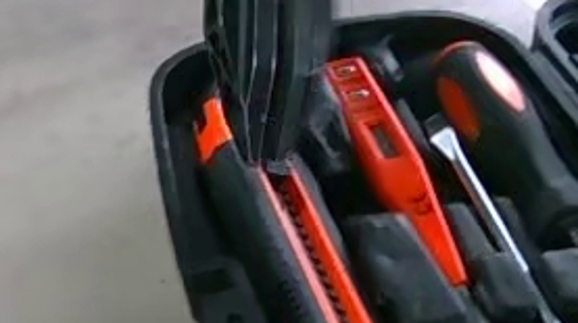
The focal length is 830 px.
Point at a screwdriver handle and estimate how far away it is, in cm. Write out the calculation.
Pixel: (483, 101)
Edges: (478, 166), (541, 121)
Span in pixels = sqrt((541 - 478)**2 + (166 - 121)**2) = 77 px
Real span ~ 2.3 cm
Distance = focal length * real span / span in pixels = 830 * 2.3 / 77 = 24.8 cm
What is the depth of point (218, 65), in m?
0.246
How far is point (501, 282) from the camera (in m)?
0.219
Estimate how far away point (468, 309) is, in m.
0.217
